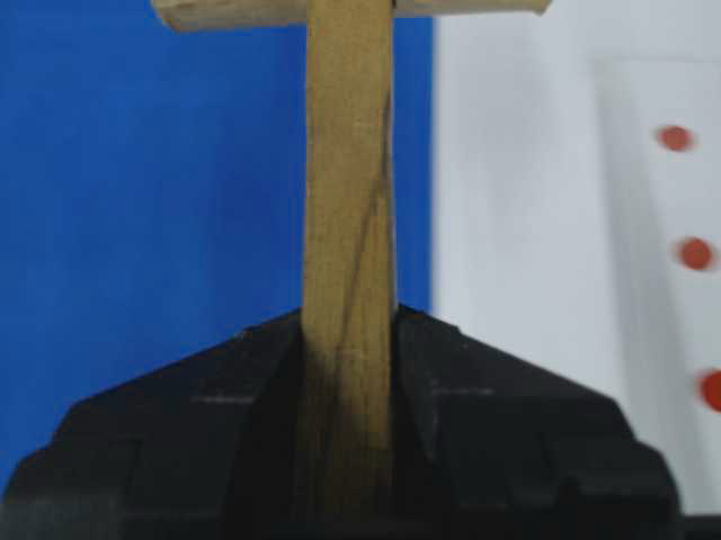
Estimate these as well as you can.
Operator: Could you estimate how far the surface at (x=715, y=483) is from the camera (mm)? A rough figure will do. Format: JSON
Robot: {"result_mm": 275}
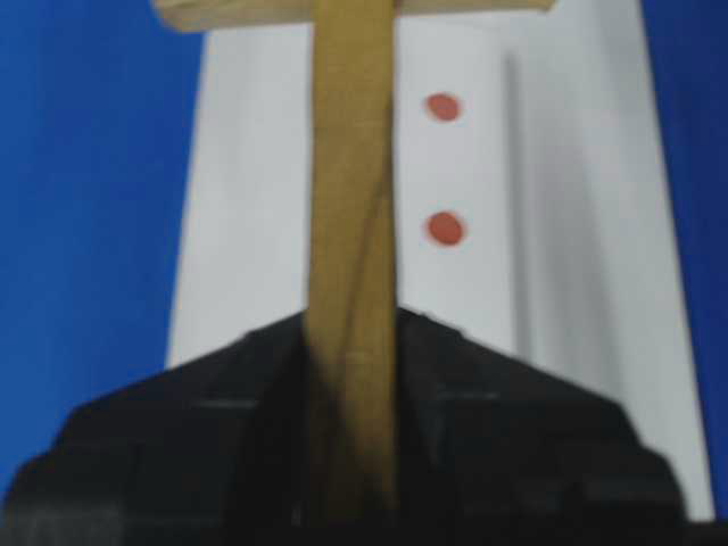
Operator: Could you estimate how far the surface at (x=507, y=72) is from the camera (mm)? A rough figure will do. Format: JSON
Robot: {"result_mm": 385}
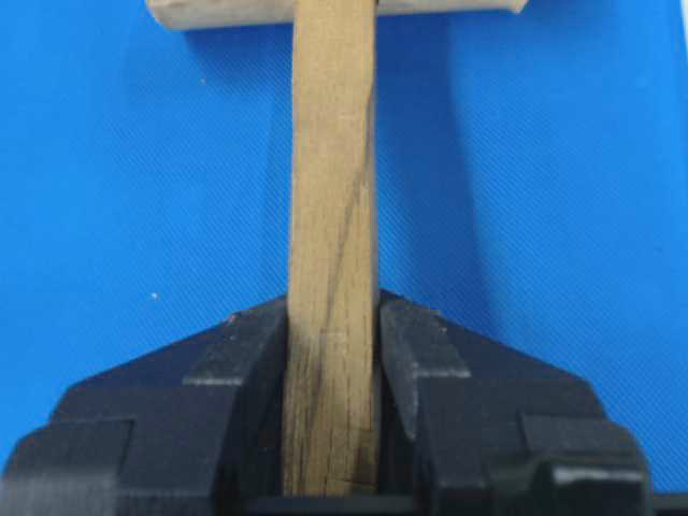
Operator: Could you estimate how far the surface at (x=116, y=126) is from the camera (mm)? A rough figure will do. Format: JSON
Robot: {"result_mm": 204}
